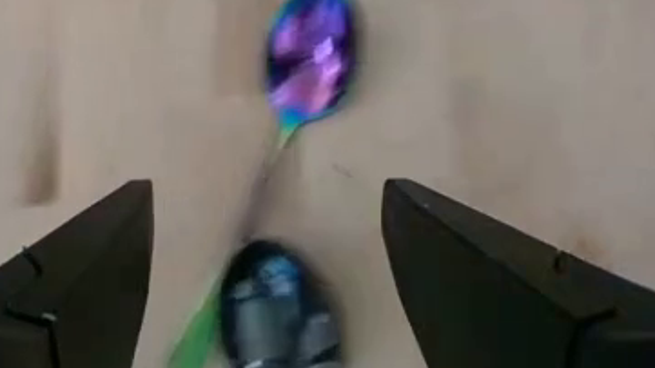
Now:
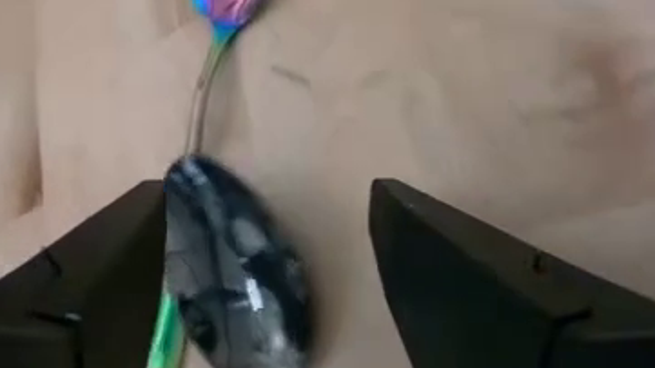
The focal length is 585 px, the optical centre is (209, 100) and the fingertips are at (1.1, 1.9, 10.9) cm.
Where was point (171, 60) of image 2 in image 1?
[229, 121]
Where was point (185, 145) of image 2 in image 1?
[239, 213]
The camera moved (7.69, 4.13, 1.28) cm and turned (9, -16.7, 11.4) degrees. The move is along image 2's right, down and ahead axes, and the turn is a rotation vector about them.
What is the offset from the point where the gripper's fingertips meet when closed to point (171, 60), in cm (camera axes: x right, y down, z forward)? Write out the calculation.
In image 1: (229, 121)
Lens distortion: small
Without the rotation = (229, 121) rotated by (-9, 16.7, -11.4) degrees = (422, 196)
Disparity in x = 422 − 171 = 251 px
Pixels from centre = 422 − 209 = 213 px
Depth = (focal length × move right − pixels from centre × move ahead) ÷ disparity = (585 × 7.69 − 213 × 1.28) ÷ 251 = (4498.65 − 272.64) ÷ 251 = 4226.01 ÷ 251 = 16.8 cm
Right of the camera = (x − centre x) × depth ÷ focal length = (171 − 209) × 16.8 ÷ 585 = -1.1 cm
Down from the camera = (y − centre y) × depth ÷ focal length = (60 − 100) × 16.8 ÷ 585 = -1.1 cm
Offset = (right, down, depth) − fingertips = (-1.1, -1.1, 16.8) − (1.1, 1.9, 10.9) = (-2.2, -3.0, 5.9) cm
Between the fingers? no
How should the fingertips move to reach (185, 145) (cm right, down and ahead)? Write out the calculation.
In image 1: (239, 213)
Lens distortion: small
Without the rotation = (239, 213) rotated by (-9, 16.7, -11.4) degrees = (457, 296)
Disparity in x = 457 − 185 = 272 px
Pixels from centre = 457 − 209 = 248 px
Depth = (focal length × move right − pixels from centre × move ahead) ÷ disparity = (585 × 7.69 − 248 × 1.28) ÷ 272 = (4498.65 − 317.44) ÷ 272 = 4181.21 ÷ 272 = 15.4 cm
Right of the camera = (x − centre x) × depth ÷ focal length = (185 − 209) × 15.4 ÷ 585 = -0.6 cm
Down from the camera = (y − centre y) × depth ÷ focal length = (145 − 100) × 15.4 ÷ 585 = 1.2 cm
Offset = (right, down, depth) − fingertips = (-0.6, 1.2, 15.4) − (1.1, 1.9, 10.9) = (-1.7, -0.7, 4.5) cm
Between the fingers? no
